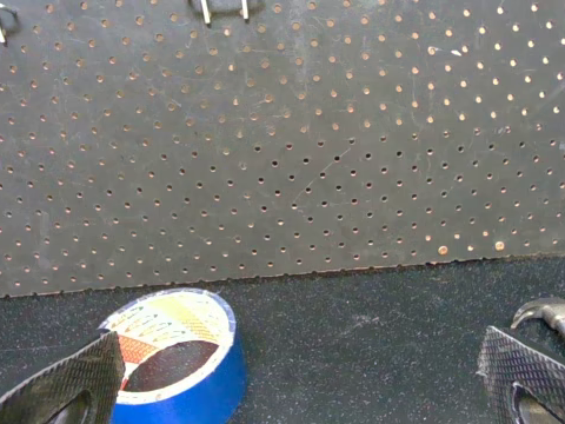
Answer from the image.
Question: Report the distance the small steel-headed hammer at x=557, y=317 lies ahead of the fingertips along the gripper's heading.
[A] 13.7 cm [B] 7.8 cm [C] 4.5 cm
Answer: A

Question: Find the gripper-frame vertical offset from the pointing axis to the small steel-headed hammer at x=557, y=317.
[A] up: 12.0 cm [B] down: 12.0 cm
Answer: B

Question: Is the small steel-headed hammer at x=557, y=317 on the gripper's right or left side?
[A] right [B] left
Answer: A

